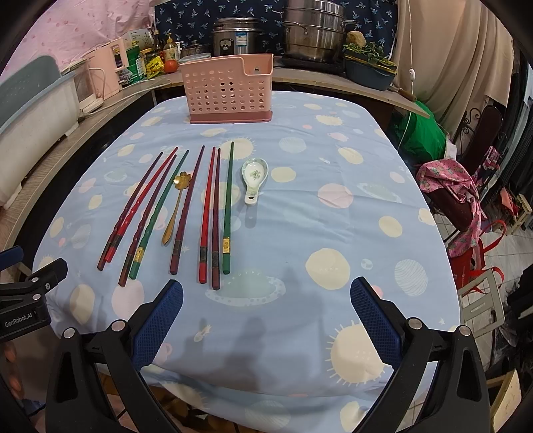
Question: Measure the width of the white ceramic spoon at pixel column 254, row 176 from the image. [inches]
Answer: 1.2 inches

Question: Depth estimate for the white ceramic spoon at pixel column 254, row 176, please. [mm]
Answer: 285 millimeters

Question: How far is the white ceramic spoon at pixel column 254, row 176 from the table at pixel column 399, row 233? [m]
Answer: 0.214 meters

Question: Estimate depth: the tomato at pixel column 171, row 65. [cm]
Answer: 69.9 centimeters

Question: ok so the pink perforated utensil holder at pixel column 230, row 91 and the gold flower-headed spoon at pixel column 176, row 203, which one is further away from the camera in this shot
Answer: the pink perforated utensil holder

